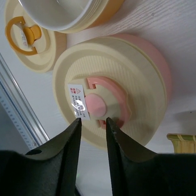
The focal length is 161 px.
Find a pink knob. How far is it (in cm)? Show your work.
Position in the image: (100, 104)
Endpoints: (89, 93), (101, 116)
Span in the image = √((101 - 89)² + (116 - 93)²) = 26 px
Physical span ≈ 2.5 cm
Distance = focal length × physical span / span in the image = 161 × 2.5 / 26 = 15.5 cm
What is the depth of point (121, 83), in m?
0.133
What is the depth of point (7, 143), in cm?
55.2
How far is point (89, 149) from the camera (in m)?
0.308
